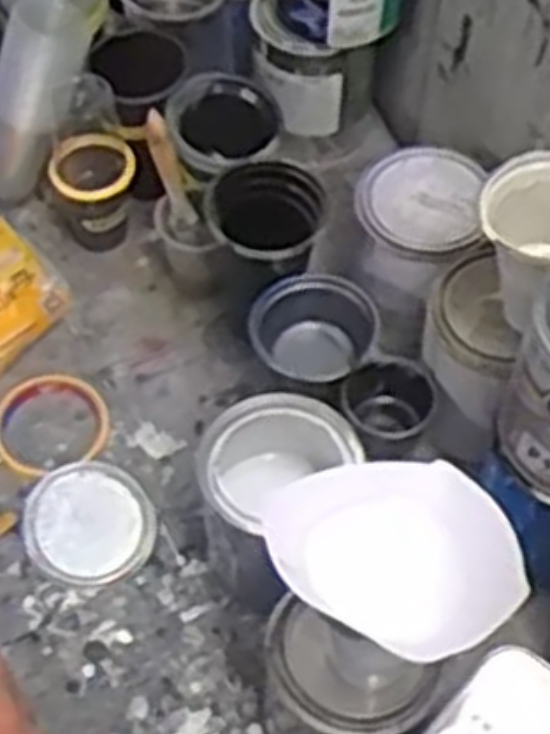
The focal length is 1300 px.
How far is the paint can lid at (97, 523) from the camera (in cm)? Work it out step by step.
Edge pixels: (19, 526), (157, 525)
Real span ≈ 10.5 cm
Span in pixels = √((157 - 19)² + (526 - 525)²) = 138 px
Distance from the camera = focal length × real span / span in pixels = 1300 × 10.5 / 138 = 98.9 cm
